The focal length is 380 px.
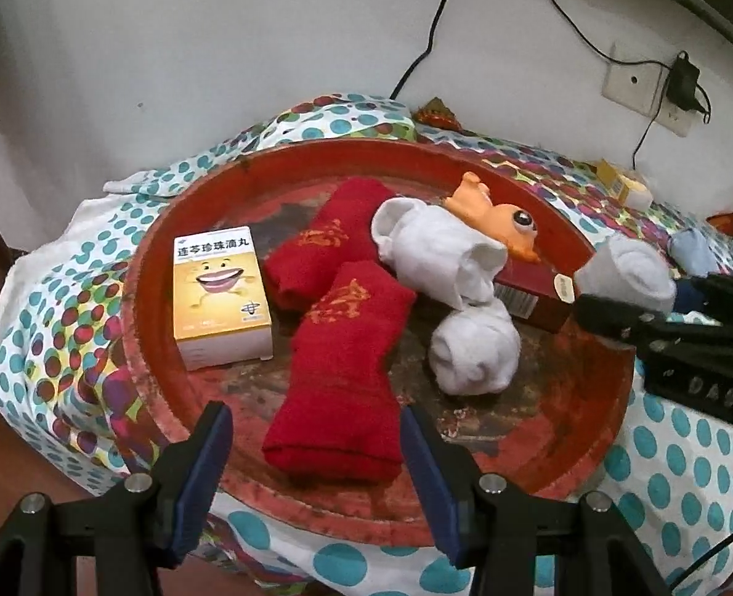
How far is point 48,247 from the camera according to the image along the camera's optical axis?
0.424 meters

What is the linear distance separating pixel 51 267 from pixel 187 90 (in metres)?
0.353

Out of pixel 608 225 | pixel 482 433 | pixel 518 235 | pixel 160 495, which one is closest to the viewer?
pixel 160 495

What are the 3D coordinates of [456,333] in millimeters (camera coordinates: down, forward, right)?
(17, 184, 45)

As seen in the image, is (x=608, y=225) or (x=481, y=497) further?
(x=608, y=225)

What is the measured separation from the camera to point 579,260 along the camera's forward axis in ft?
0.853

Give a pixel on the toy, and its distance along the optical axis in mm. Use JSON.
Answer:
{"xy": [496, 217], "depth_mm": 253}

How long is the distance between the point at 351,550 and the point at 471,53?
52.5 cm

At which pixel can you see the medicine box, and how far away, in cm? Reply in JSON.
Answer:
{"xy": [223, 301], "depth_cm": 18.8}

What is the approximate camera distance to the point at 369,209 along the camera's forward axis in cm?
22.6

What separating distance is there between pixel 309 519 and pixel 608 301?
0.519 ft

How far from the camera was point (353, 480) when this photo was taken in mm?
161

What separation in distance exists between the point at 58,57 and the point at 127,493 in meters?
0.839

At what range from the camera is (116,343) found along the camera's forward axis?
19.4 centimetres

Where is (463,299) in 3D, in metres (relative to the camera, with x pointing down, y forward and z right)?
(0.001, 0.204, 0.054)

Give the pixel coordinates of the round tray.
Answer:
[536,488]

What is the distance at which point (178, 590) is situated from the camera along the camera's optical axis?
1.722 feet

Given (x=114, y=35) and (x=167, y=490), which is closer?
(x=167, y=490)

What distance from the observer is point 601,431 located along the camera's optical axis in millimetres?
150

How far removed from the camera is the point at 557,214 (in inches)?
10.94
